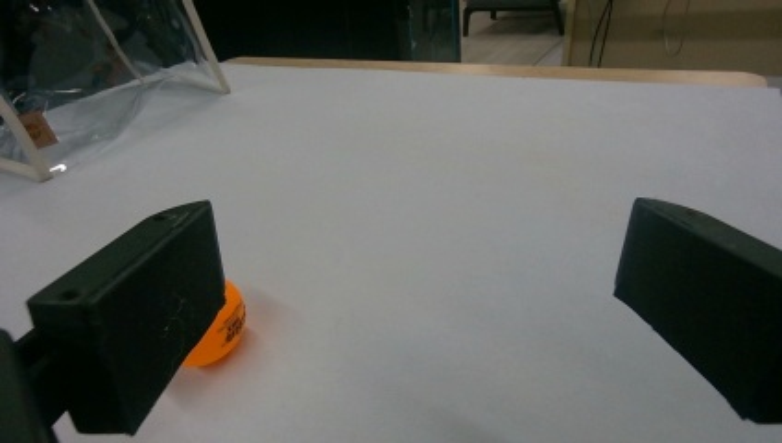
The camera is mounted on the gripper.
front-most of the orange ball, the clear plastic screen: The orange ball
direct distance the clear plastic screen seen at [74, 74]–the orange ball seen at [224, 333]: 539 mm
